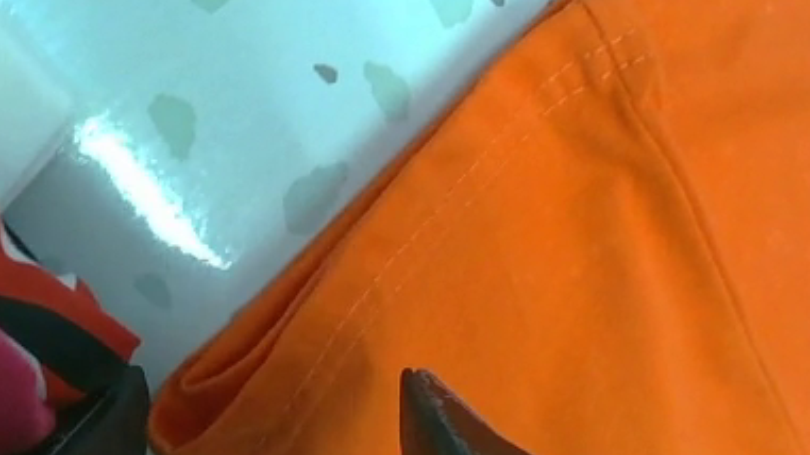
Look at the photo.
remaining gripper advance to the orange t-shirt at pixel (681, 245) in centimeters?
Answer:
The forward distance from the fingertips along the gripper's pointing direction to the orange t-shirt is 4.6 cm.
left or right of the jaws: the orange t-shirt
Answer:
Compared with the jaws, the orange t-shirt is off to the right.
